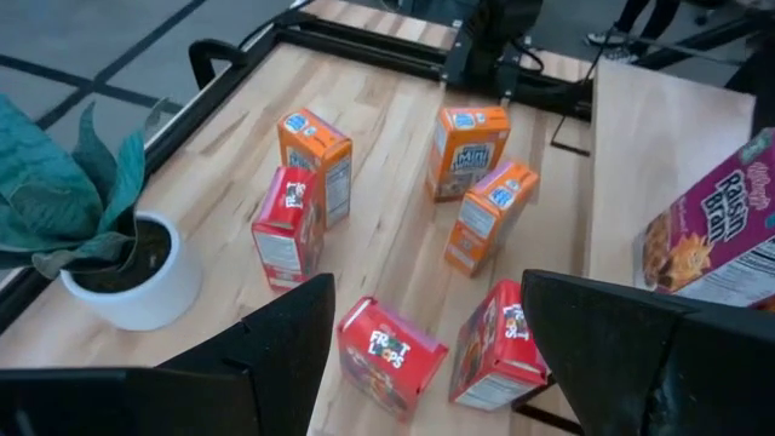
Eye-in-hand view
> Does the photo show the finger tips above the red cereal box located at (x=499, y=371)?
Yes.
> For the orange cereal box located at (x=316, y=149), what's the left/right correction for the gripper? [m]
Left: 0.085 metres.
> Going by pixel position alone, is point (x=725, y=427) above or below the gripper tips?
Below.
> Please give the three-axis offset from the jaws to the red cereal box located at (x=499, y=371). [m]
Right: 0.069 metres, down: 0.146 metres, forward: 0.136 metres.
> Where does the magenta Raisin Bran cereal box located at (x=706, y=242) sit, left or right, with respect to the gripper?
Right.
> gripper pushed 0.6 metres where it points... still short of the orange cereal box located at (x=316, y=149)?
No.
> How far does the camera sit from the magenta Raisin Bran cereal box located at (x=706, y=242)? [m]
0.246 metres.
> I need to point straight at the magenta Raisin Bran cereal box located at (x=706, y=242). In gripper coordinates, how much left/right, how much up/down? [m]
Right: 0.190 metres, down: 0.041 metres.
